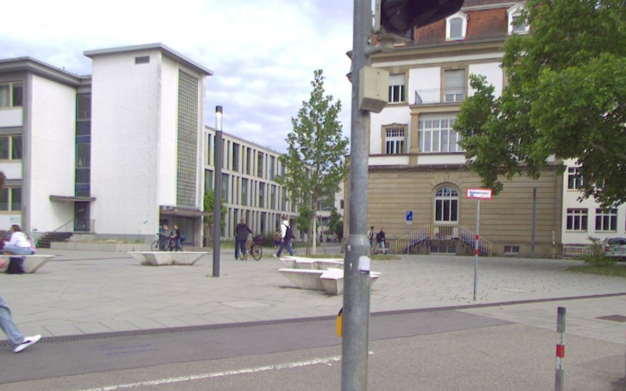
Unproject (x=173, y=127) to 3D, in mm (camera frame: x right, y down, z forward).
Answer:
(-9542, -4474, 40709)

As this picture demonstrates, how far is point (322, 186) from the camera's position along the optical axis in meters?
31.5

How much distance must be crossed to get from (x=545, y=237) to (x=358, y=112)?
38137 mm

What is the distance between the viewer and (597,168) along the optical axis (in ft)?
93.8

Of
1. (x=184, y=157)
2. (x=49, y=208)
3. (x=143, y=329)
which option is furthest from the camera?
(x=184, y=157)

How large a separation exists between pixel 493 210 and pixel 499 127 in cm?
1443

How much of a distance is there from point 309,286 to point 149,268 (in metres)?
5.63

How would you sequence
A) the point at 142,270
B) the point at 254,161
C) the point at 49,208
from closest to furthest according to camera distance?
the point at 142,270, the point at 49,208, the point at 254,161

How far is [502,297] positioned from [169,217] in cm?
3052

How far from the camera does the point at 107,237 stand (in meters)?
39.1

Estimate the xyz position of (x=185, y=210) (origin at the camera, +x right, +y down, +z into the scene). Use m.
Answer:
(-8.43, 0.97, 38.63)

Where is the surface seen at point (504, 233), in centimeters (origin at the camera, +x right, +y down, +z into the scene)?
(1269, 242, 3887)

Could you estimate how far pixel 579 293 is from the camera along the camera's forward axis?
14.5 m

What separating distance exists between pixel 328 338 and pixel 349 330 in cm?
70

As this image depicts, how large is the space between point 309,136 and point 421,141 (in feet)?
54.0

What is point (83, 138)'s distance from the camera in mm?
40453

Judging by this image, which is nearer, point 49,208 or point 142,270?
point 142,270

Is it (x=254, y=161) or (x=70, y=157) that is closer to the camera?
(x=70, y=157)

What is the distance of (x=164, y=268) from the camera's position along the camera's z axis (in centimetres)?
1670

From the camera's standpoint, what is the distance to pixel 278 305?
10413mm

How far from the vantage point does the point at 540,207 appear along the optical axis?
38.2 meters

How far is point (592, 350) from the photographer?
7431 millimetres

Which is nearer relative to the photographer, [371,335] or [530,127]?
[371,335]
